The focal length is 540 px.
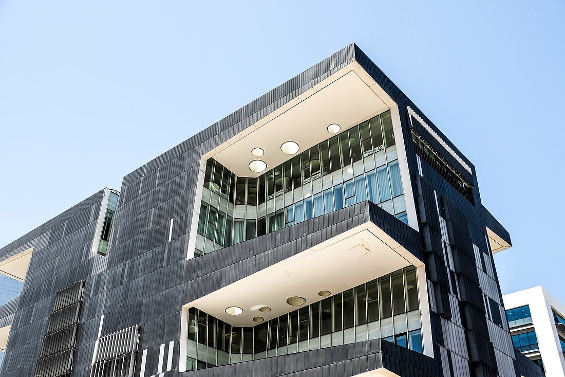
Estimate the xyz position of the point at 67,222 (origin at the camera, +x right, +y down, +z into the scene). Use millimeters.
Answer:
(-16420, 2629, 40938)

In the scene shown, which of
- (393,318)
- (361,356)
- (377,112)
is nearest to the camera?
(361,356)

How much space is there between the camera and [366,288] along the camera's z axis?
1099 inches

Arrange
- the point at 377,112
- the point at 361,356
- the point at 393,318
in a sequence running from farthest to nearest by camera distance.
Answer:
the point at 377,112 > the point at 393,318 > the point at 361,356

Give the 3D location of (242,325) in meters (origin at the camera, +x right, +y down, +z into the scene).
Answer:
(-2.34, 8.05, 31.47)

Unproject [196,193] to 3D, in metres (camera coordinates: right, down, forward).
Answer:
(-5.27, 0.32, 33.03)

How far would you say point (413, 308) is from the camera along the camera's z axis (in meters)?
25.6

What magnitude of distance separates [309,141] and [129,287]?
47.3 feet

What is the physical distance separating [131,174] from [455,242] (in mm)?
22593

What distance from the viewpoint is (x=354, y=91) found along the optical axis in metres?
30.8

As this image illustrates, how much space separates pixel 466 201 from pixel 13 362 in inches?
1286

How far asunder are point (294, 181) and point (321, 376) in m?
15.0

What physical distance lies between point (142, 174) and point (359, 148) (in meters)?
15.6

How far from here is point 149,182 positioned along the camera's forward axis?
120 ft

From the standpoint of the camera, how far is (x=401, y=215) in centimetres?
2850

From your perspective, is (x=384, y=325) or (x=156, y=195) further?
(x=156, y=195)

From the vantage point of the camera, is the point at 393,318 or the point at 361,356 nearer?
the point at 361,356

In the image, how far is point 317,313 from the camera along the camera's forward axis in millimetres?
29234

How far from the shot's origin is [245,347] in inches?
1211

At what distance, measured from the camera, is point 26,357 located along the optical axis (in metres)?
36.0

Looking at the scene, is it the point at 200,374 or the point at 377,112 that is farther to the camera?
the point at 377,112

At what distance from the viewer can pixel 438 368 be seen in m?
23.5

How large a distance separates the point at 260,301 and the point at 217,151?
10353mm
